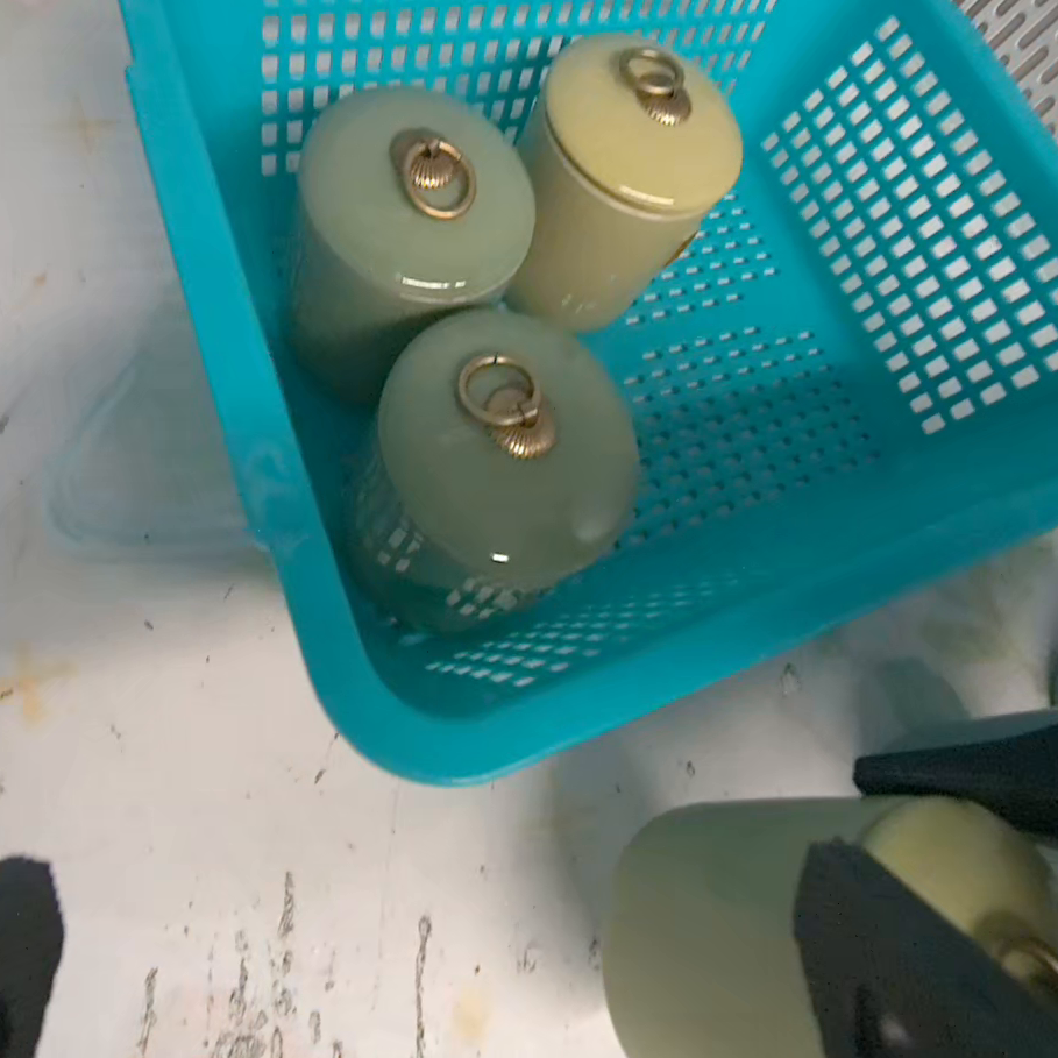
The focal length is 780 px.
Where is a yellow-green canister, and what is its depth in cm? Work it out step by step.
Pixel: (417, 207)
Edges: (307, 139), (453, 310)
Apparent size = sqrt((453 - 307)^2 + (310 - 139)^2) = 225 px
Actual size: about 7.0 cm
Distance = focal length * actual size / apparent size = 780 * 7.0 / 225 = 24.3 cm
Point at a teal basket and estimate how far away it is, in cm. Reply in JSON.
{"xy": [906, 367], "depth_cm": 37.5}
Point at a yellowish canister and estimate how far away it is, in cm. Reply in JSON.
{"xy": [633, 149], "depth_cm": 28.3}
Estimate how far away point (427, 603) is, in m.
0.260
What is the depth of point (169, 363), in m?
0.309
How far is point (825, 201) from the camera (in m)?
0.399
